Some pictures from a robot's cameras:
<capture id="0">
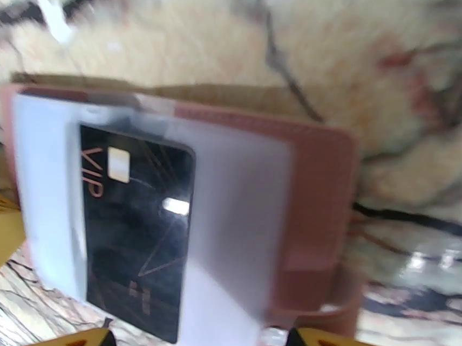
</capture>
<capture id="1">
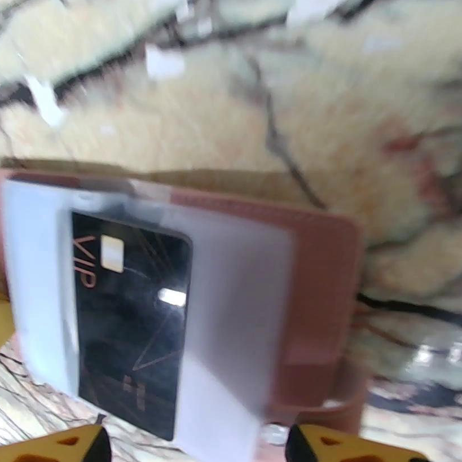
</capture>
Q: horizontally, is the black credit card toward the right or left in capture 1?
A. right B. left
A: B
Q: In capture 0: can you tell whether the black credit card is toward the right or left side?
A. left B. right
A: A
